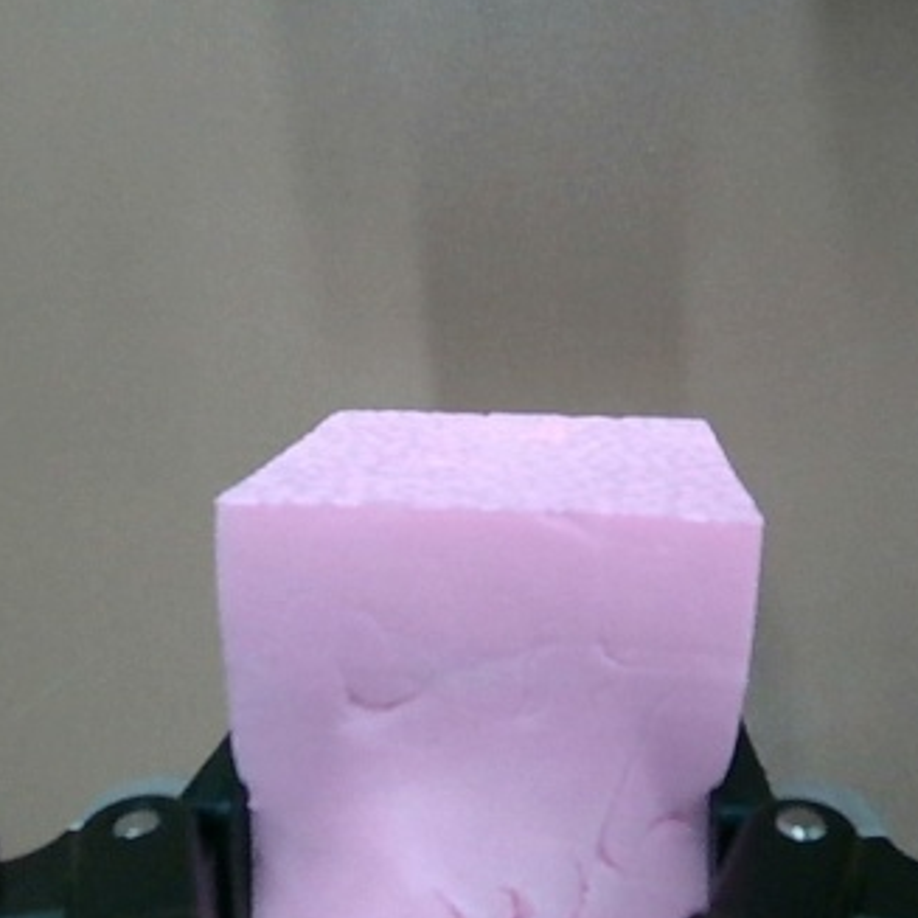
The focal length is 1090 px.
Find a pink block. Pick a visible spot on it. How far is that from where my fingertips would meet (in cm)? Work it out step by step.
Where the fingertips would meet: pixel (496, 765), depth ≈ 16.4 cm
Pink block: pixel (489, 616), depth ≈ 11.9 cm
Forward = object depth - fingertip depth = 11.9 - 16.4 = -4.5 cm
Right of the fingertips ≈ 0.2 cm
Down from the fingertips ≈ -3.4 cm
Distance = sqrt(forward^2 + right^2 + down^2) = sqrt((-4.5)^2 + 0.2^2 + (-3.4)^2) = 5.6 cm
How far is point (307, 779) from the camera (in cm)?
12.2
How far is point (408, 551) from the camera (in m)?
0.12
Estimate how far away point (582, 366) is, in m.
0.26
